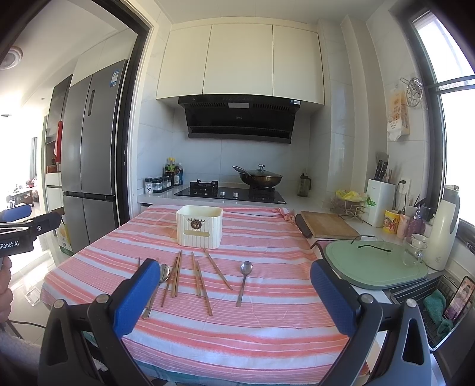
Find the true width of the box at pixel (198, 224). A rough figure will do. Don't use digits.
sixteen centimetres
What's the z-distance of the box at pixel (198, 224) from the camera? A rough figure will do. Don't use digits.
sixty-three centimetres
